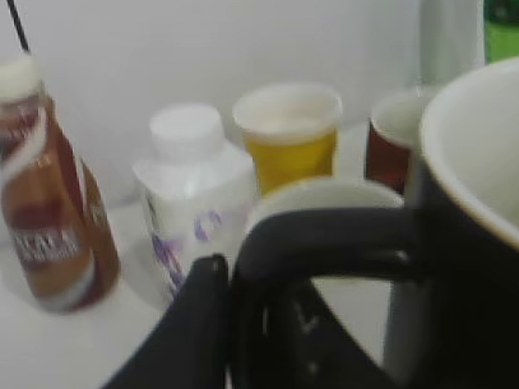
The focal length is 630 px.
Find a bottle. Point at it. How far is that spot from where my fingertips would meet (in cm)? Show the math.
Where the fingertips would meet: at (246, 322), depth ~ 12.0 cm
Bottle: at (55, 216), depth ~ 35.8 cm
Forward = object depth - fingertip depth = 35.8 - 12.0 = 23.8 cm
Right of the fingertips ~ -10.3 cm
Down from the fingertips ~ 1.0 cm
Total distance = sqrt(forward**2 + right**2 + down**2) = sqrt(23.8**2 + (-10.3)**2 + 1.0**2) = 26.0 cm
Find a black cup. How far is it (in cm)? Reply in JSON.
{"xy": [508, 254], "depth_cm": 8.0}
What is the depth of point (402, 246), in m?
0.094
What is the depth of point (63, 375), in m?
0.343
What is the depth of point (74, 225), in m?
0.364
